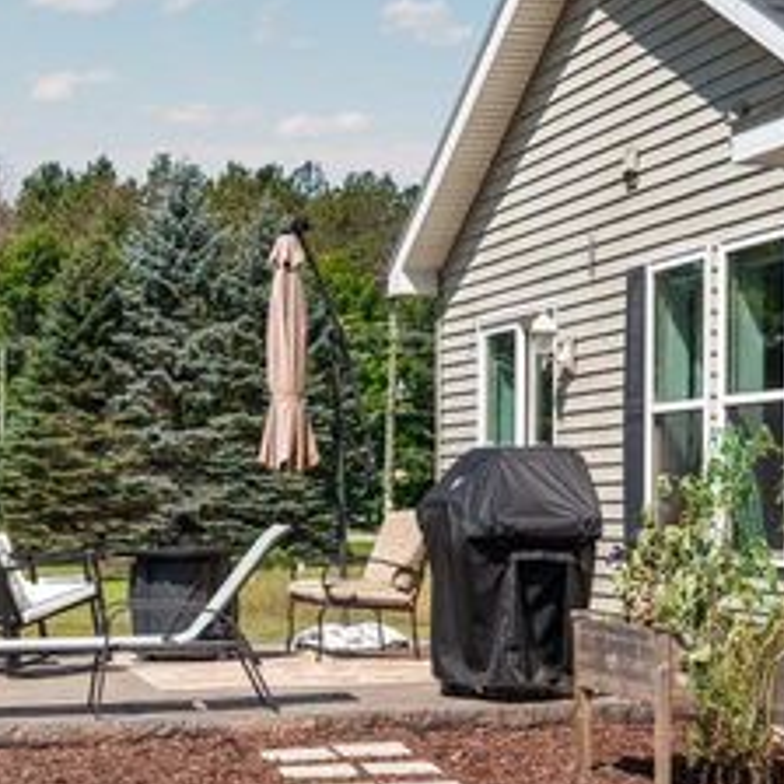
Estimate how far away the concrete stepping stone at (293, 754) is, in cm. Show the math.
Edge pixels: (261, 755), (334, 755)
Real size ~ 30.1 cm
Size in pixels = 334 - 261 = 73 px
Focal length ~ 2230 px
Depth = focal length * real size / size in pixels = 2230 * 30.1 / 73 = 919.5 cm
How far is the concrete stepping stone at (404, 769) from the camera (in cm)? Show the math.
Edge pixels: (362, 769), (437, 766)
Real size ~ 29.6 cm
Size in pixels = sqrt((437 - 362)**2 + (769 - 766)**2) = 75 px
Depth = focal length * real size / size in pixels = 2230 * 29.6 / 75 = 880.1 cm
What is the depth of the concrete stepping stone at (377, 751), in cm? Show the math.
Edge pixels: (333, 751), (410, 748)
Real size ~ 31.9 cm
Size in pixels = sqrt((410 - 333)**2 + (751 - 748)**2) = 77 px
Depth = focal length * real size / size in pixels = 2230 * 31.9 / 77 = 923.9 cm
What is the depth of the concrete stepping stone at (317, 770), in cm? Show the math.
Edge pixels: (280, 774), (356, 770)
Real size ~ 29.9 cm
Size in pixels = sqrt((356 - 280)**2 + (774 - 770)**2) = 76 px
Depth = focal length * real size / size in pixels = 2230 * 29.9 / 76 = 877.3 cm
